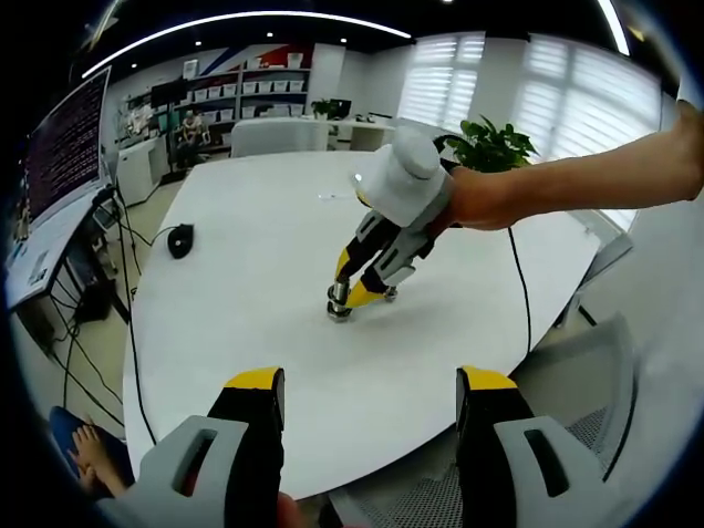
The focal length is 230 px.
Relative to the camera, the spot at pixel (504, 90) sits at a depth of 183.5 cm.
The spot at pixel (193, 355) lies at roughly 23.8 cm from the camera.
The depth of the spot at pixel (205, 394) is 20.3 cm.
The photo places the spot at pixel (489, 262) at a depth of 48.9 cm.
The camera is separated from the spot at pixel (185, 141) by 286.8 cm.
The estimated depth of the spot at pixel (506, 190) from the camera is 17.4 cm.
